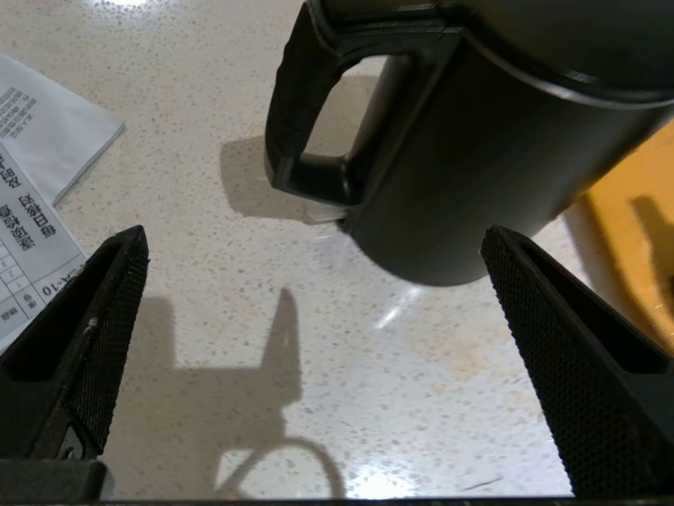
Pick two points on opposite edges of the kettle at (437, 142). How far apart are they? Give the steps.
Actual size ≈ 15.6 cm
Edges: (265, 142), (641, 142)
Apparent size = 641 - 265 = 376 px
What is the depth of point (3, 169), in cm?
32.2
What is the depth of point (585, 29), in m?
0.149
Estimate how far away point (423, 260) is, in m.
0.282
